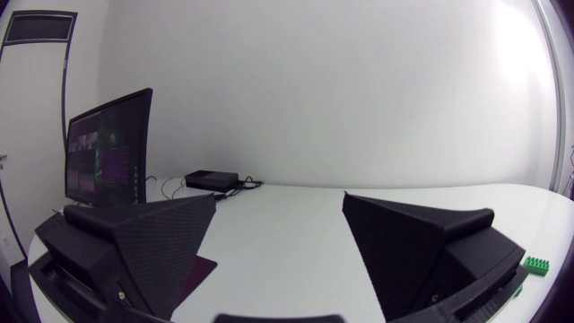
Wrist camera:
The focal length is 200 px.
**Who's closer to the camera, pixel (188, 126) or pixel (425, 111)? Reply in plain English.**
Closer: pixel (425, 111)

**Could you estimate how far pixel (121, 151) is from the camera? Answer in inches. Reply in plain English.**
Pixel (121, 151) sits about 19.1 in away.

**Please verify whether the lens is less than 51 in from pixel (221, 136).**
Yes

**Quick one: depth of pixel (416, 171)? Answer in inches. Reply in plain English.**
Roughly 26.4 in from the viewpoint.

